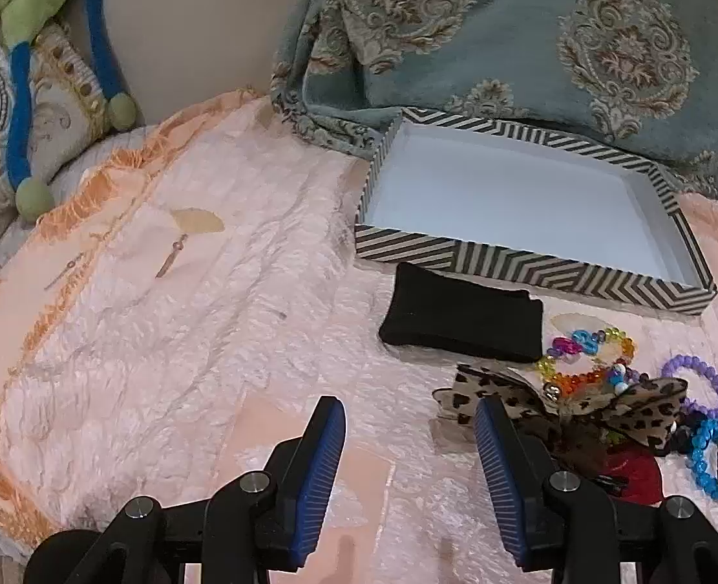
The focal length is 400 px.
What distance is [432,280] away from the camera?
260mm

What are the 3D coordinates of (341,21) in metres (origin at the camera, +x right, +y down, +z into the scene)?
(-0.034, -0.342, 0.421)

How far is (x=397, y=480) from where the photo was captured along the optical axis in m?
0.20

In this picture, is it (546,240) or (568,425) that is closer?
(568,425)

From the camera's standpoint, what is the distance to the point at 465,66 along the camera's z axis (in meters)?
0.44

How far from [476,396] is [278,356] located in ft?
0.41

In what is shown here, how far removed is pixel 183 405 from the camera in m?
0.22

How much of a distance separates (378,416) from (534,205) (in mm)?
270

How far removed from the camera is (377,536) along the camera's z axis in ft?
0.58

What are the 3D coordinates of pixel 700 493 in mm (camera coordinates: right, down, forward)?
(216, 132, 159)

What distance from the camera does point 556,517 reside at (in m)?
0.06

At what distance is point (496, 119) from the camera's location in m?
0.45

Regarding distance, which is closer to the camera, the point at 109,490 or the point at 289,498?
the point at 289,498

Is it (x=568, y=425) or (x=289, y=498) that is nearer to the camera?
(x=289, y=498)

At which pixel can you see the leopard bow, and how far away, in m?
[566,400], 0.204 m

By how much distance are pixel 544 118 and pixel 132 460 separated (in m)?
0.54

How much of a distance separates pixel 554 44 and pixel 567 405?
442 millimetres

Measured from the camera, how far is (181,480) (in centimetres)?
19.3

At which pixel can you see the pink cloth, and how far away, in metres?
(185, 335), 0.265 metres
